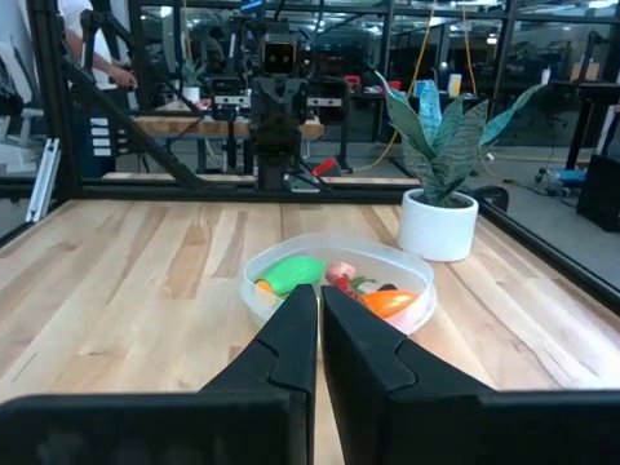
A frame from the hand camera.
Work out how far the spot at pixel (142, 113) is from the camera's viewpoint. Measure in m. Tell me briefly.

The depth of the spot at pixel (142, 113) is 1.758 metres.

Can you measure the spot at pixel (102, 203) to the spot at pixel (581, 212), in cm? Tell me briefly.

From the spot at pixel (102, 203) to the spot at pixel (581, 212) it is 351.4 centimetres.

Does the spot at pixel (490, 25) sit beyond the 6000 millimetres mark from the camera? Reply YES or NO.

NO

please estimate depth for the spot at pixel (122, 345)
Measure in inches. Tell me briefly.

The z-distance from the camera to the spot at pixel (122, 345) is 14.4 inches.

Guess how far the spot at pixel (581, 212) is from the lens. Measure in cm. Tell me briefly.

From the viewpoint of this photo, the spot at pixel (581, 212) is 326.6 centimetres away.

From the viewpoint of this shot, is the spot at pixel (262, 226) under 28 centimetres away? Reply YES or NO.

NO

